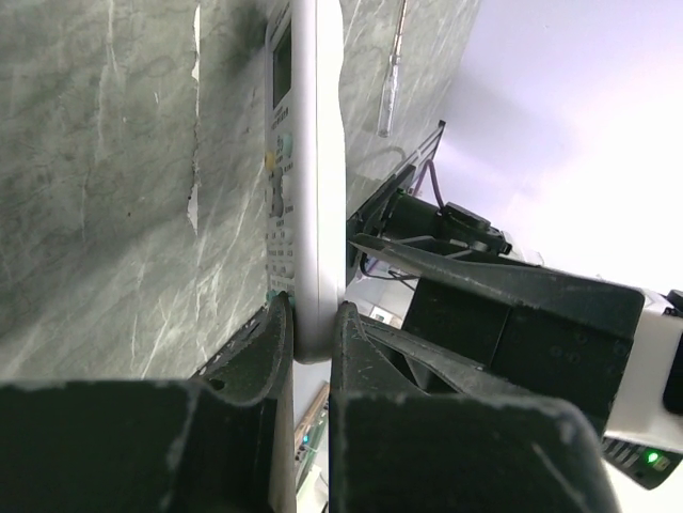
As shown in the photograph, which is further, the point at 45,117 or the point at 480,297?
the point at 480,297

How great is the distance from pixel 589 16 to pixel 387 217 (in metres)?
0.416

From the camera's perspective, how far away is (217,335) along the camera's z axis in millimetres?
251

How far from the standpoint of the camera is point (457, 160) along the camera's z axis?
768mm

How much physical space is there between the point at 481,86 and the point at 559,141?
156 mm

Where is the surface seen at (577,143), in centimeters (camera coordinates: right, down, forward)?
(38.3, -18.6, 66.7)

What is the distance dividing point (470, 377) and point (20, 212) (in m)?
0.163

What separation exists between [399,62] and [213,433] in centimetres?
37.1

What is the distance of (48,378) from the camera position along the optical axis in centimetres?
14.1

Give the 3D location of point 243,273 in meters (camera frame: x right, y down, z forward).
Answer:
(-0.057, 0.008, 0.249)

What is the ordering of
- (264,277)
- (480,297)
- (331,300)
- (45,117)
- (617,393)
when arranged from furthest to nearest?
(264,277) > (480,297) > (617,393) > (331,300) > (45,117)

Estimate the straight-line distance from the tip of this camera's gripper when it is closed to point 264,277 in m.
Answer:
0.137

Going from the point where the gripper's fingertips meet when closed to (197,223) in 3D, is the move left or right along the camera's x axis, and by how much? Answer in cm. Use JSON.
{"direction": "left", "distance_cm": 5.7}

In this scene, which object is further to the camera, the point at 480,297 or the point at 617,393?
the point at 480,297

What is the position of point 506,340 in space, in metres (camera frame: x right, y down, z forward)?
(0.080, 0.039, 0.200)

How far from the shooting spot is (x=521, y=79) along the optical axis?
655 millimetres

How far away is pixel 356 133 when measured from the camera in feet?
1.080

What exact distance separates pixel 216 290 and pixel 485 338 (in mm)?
141

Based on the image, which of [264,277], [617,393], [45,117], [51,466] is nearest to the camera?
[51,466]

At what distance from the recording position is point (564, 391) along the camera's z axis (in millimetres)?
183

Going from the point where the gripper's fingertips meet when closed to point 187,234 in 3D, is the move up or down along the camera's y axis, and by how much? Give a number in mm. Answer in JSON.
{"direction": "up", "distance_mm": 28}

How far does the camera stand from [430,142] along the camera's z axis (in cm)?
69.4

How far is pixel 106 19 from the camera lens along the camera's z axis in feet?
0.349

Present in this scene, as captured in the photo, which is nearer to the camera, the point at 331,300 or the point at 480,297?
the point at 331,300

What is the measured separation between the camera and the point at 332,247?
0.134 meters

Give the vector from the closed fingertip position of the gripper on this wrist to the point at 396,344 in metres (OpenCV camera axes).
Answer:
(0.028, 0.016, 0.015)

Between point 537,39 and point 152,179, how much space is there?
2.190ft
